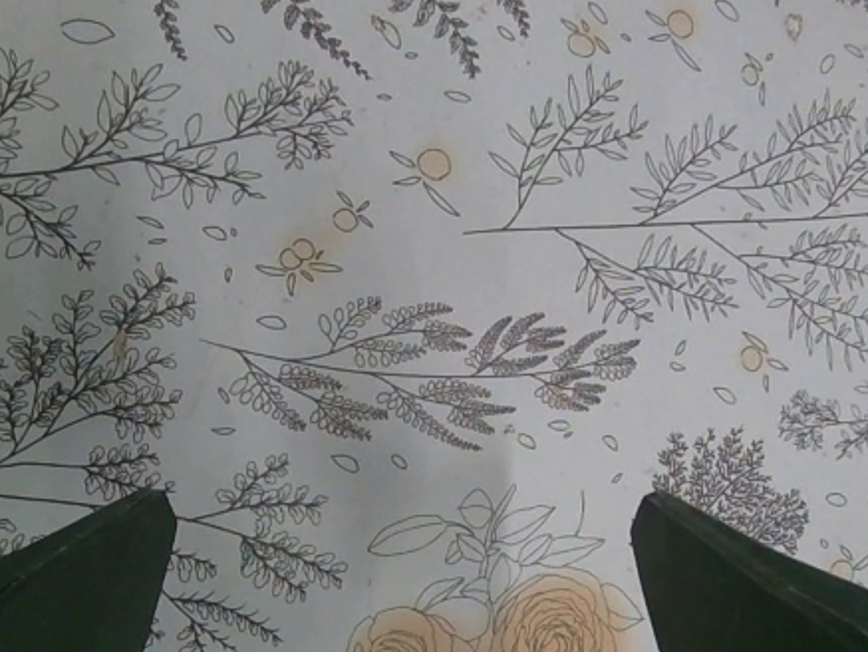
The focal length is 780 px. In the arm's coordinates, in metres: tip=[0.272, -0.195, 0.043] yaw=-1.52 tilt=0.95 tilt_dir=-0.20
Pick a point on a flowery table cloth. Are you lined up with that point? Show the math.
Flowery table cloth: pixel (408, 245)
Where the gripper would land if lowered straight down: (352, 497)
Gap right in the picture: about 0.013 m
Gap up in the picture: about 0.061 m
Picture right, in the arm's axes = (cos(yaw), sin(yaw)) = (cos(-1.52), sin(-1.52)) = (0.051, -0.999)
Picture up, in the arm's axes = (-sin(yaw), cos(yaw)) = (0.999, 0.051)
Move = gap right * picture right + gap up * picture up = 0.013 * (0.051, -0.999) + 0.061 * (0.999, 0.051) = (0.062, -0.010) m
New position = tip + move = (0.272, -0.195) + (0.062, -0.010) = (0.334, -0.205) m
Length of the move = sqrt(0.062^2 + (-0.010)^2) = 0.063 m
Lined up (within 0.02 m)? 0.063 >= 0.02, so no
